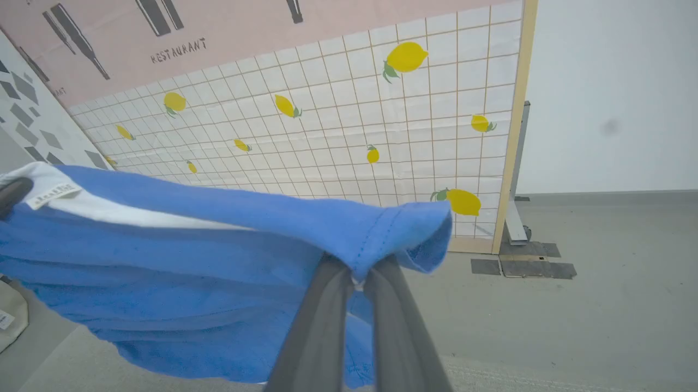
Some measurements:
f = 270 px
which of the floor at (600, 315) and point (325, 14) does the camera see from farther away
The floor at (600, 315) is further away.
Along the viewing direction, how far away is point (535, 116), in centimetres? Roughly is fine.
Maybe 66 cm.
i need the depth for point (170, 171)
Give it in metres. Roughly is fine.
0.88 m, roughly.
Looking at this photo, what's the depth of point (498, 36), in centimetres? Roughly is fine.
Approximately 43 cm.
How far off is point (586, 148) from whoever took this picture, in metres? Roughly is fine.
The depth is 0.67 m.
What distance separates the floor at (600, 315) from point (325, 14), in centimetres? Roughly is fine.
About 83 cm apart.
